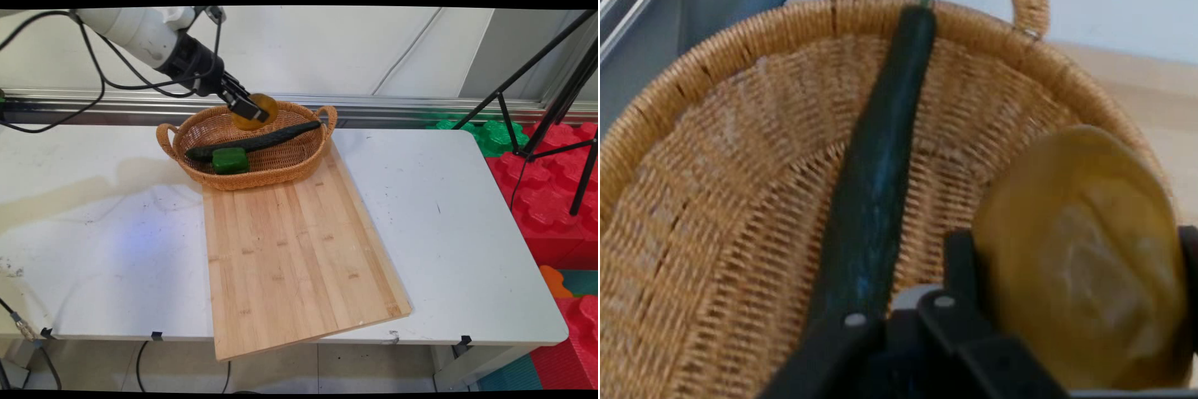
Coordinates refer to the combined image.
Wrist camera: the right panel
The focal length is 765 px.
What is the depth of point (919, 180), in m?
0.406
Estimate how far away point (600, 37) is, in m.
0.521
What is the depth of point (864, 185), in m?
0.341
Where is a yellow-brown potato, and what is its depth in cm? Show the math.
Location: (1086, 258)
Endpoints: (986, 280), (1179, 246)
Size in the image = sqrt((1179 - 986)**2 + (280 - 246)**2) = 196 px
Real size ~ 4.2 cm
Depth = focal length * real size / size in the image = 765 * 4.2 / 196 = 16.4 cm
